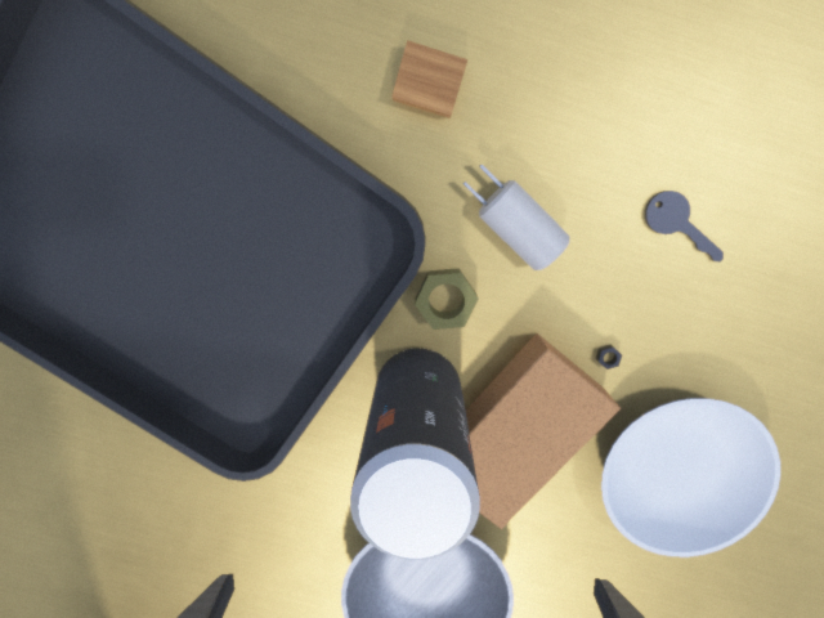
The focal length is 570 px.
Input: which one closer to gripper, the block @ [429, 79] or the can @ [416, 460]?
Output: can
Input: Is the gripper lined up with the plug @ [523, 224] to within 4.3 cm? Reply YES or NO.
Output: NO
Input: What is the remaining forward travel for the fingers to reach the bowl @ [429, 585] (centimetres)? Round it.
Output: 22
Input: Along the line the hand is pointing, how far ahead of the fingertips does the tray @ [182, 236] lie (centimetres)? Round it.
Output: 22
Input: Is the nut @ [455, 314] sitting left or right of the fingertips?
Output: right
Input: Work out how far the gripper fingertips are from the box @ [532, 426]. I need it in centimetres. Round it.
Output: 20
